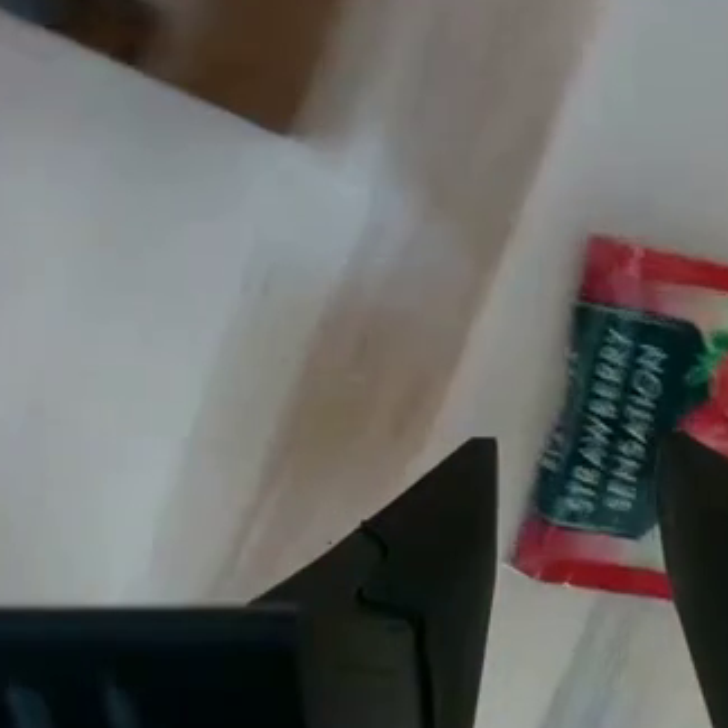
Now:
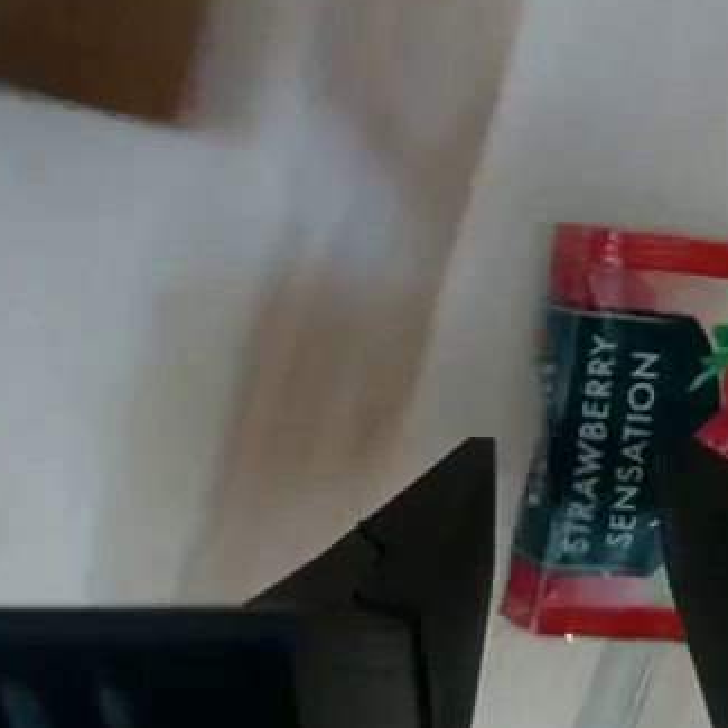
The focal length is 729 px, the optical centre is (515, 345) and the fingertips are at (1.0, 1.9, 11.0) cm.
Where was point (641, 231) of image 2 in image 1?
[659, 249]
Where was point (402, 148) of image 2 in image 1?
[456, 191]
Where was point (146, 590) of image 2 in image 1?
[204, 558]
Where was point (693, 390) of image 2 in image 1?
[688, 382]
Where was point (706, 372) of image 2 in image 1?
[701, 368]
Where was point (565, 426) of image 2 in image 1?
[581, 404]
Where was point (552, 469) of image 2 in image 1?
[566, 439]
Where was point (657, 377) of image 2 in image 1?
[662, 371]
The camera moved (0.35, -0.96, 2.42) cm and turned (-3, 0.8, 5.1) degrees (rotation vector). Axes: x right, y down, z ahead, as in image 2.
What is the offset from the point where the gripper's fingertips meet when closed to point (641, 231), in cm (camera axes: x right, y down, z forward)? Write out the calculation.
Same point in image 1: (659, 249)
Lens distortion: small
With the camera's turn undone = (659, 249) rotated by (3, -0.8, -5.1) degrees = (639, 198)
Shift in y = 198 − 231 = -33 px
Pixels from centre = 198 − 345 = -147 px
Depth = (focal length × move down − pixels from centre × move ahead) / shift = (729 × (-0.96) − (-147) × 2.42) / (-33) = (-699.84 − (-355.74)) / (-33) = -344.1 / (-33) = 10.4 cm
Right of the camera = (x − centre x) × depth / focal length = (641 − 515) × 10.4 / 729 = 1.8 cm
Down from the camera = (y − centre y) × depth / focal length = (231 − 345) × 10.4 / 729 = -1.6 cm
Offset = (right, down, depth) − fingertips = (1.8, -1.6, 10.4) − (1.0, 1.9, 11.0) = (0.8, -3.5, -0.6) cm
Would the fingertips close on that exact spot? no
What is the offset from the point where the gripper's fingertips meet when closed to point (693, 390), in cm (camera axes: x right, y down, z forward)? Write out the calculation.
Same point in image 1: (688, 382)
Lens distortion: small
With the camera's turn undone = (688, 382) rotated by (3, -0.8, -5.1) degrees = (678, 329)
Shift in y = 329 − 390 = -61 px
Pixels from centre = 329 − 345 = -16 px
Depth = (focal length × move down − pixels from centre × move ahead) / shift = (729 × (-0.96) − (-16) × 2.42) / (-61) = (-699.84 − (-38.72)) / (-61) = -661.12 / (-61) = 10.8 cm
Right of the camera = (x − centre x) × depth / focal length = (693 − 515) × 10.8 / 729 = 2.6 cm
Down from the camera = (y − centre y) × depth / focal length = (390 − 345) × 10.8 / 729 = 0.7 cm
Offset = (right, down, depth) − fingertips = (2.6, 0.7, 10.8) − (1.0, 1.9, 11.0) = (1.6, -1.2, -0.2) cm
Would the fingertips close on that exact spot? maybe
